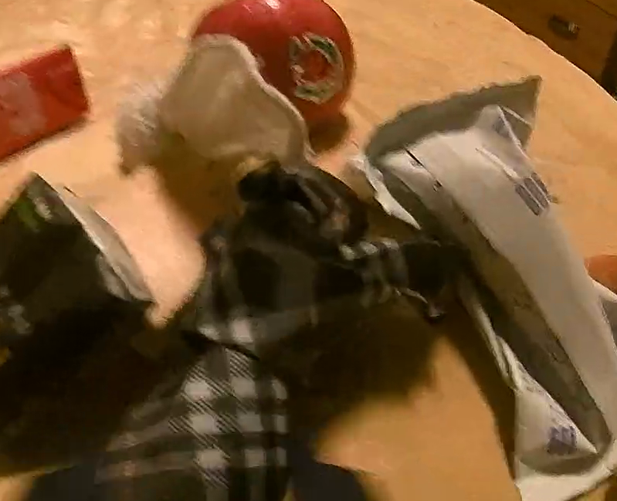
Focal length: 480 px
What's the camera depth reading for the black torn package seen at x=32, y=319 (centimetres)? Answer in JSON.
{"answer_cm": 9.2}

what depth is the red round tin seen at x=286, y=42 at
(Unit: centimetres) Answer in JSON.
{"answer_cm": 18.4}

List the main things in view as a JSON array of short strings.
["red round object", "red box", "black package", "black and white fabric item", "white package", "wooden table", "wooden drawer"]

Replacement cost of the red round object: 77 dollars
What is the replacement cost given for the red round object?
77 dollars

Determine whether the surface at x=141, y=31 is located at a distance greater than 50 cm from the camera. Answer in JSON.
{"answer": false}

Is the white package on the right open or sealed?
The white package is open.

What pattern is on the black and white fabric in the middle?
a plaid check

